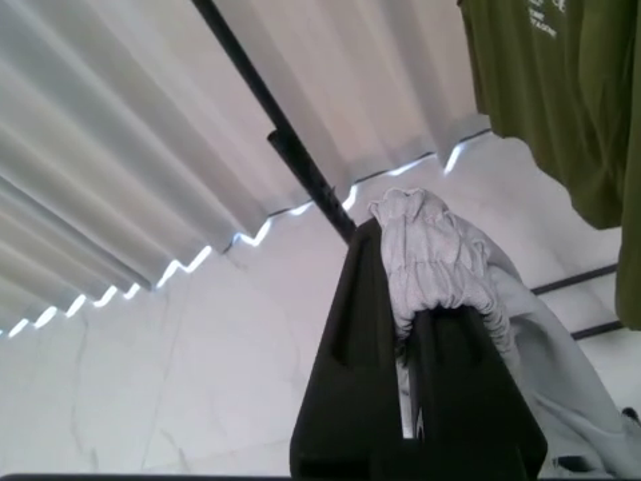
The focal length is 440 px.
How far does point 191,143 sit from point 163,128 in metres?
0.103

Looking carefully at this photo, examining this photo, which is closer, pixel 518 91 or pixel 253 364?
pixel 518 91

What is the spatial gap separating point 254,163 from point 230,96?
27.8 centimetres

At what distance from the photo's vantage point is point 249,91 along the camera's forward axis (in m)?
1.365

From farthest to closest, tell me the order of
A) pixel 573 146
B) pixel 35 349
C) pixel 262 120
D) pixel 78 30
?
pixel 35 349 → pixel 262 120 → pixel 78 30 → pixel 573 146

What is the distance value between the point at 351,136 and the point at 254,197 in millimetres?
464

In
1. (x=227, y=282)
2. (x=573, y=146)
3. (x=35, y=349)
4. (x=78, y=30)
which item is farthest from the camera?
(x=35, y=349)

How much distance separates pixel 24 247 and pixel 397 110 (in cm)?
155.0

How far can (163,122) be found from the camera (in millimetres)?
1440

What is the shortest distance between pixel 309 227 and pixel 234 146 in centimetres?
40.0

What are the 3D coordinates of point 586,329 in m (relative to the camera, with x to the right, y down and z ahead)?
(0.618, 0.206, 0.956)

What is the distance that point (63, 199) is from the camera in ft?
5.306

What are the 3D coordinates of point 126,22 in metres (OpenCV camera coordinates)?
(-0.528, -0.598, 1.220)

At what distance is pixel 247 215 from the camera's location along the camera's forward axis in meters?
1.736

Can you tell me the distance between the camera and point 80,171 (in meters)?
1.548

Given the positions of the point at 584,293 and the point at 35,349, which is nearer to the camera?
the point at 584,293

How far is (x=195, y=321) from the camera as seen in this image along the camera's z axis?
165.0cm

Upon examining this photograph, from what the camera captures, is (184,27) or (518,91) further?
(184,27)

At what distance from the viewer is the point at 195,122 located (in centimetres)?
147.3

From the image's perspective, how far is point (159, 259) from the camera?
188.1 cm

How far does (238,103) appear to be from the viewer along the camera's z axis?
4.638ft

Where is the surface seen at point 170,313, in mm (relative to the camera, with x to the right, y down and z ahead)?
(-587, 287, 1754)

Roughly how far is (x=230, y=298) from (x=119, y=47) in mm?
882
